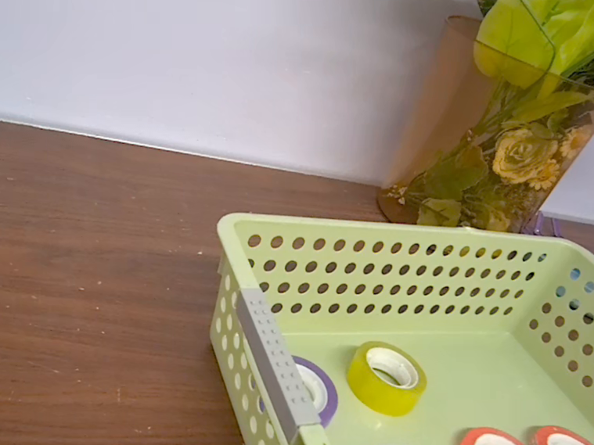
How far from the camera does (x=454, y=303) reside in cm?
43.4

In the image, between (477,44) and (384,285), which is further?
(477,44)

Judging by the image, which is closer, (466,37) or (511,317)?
(511,317)

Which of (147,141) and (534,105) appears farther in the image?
(147,141)

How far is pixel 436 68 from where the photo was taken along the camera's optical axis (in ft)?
1.837

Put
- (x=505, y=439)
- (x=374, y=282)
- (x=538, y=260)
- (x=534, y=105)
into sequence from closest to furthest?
(x=505, y=439) → (x=374, y=282) → (x=538, y=260) → (x=534, y=105)

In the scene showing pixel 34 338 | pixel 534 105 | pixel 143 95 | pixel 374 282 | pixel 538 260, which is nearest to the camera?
pixel 34 338

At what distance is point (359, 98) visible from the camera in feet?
2.010

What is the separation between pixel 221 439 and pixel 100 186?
0.871ft

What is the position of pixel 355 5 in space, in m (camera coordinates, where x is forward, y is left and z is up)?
(0.562, -0.050, 0.185)

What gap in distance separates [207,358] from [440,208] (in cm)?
32.4

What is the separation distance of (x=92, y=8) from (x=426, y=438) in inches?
17.33

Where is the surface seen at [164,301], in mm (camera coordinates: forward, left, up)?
(357, 93, -53)

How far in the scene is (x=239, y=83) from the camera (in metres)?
0.569

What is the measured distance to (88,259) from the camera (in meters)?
0.367

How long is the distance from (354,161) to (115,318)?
1.295ft

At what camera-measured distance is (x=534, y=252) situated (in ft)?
1.428

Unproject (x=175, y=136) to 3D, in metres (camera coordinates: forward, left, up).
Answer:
(0.575, 0.132, 0.081)

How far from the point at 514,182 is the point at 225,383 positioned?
34.6cm

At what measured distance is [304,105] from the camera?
1.969 ft

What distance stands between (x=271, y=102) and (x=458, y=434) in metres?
0.370

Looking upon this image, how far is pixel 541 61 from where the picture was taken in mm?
478

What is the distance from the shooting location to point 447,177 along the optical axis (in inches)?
21.83
